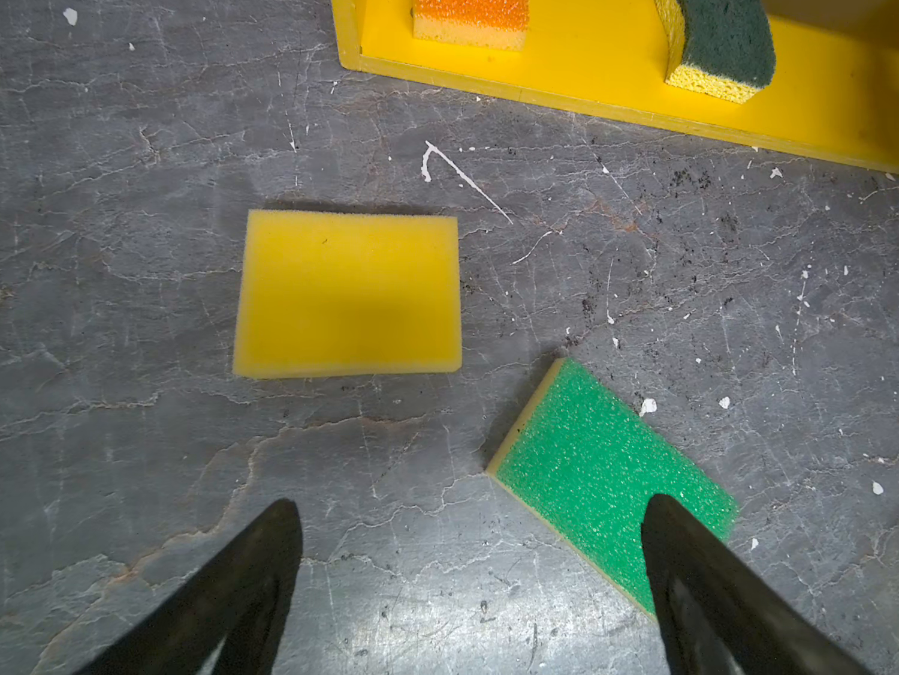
Which direction, right or left, must x grow across the image so that the scourer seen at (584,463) gets a larger x than the yellow sponge seen at (349,293)? -> right
Answer false or true: the yellow sponge seen at (349,293) is to the left of the scourer. -> true
